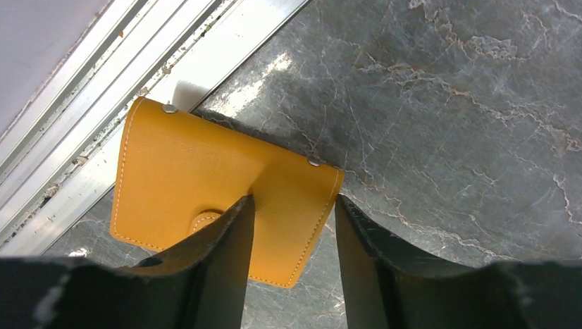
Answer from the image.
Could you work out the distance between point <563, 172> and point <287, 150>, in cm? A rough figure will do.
13 cm.

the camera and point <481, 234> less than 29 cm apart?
Yes.

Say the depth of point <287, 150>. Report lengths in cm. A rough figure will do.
14 cm.

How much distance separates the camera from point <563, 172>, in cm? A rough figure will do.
14 cm.

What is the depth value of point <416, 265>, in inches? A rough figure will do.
3 in.

